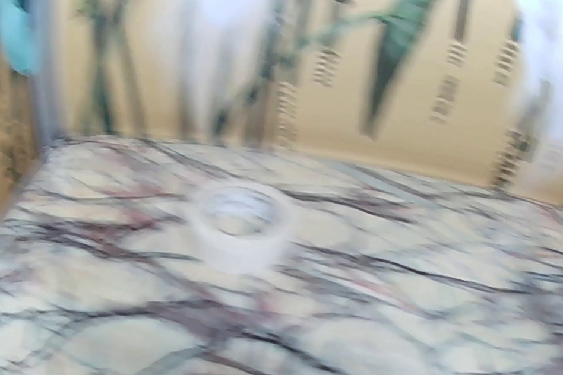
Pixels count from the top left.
### What's the actual width across the off-white tape roll at [241, 222]? Answer in a sentence.
In reality, the off-white tape roll at [241, 222] is 104 millimetres wide.

### Could you estimate how far the off-white tape roll at [241, 222] is from the camera? Answer in a sentence.
Looking through the camera, the off-white tape roll at [241, 222] is about 449 millimetres away.

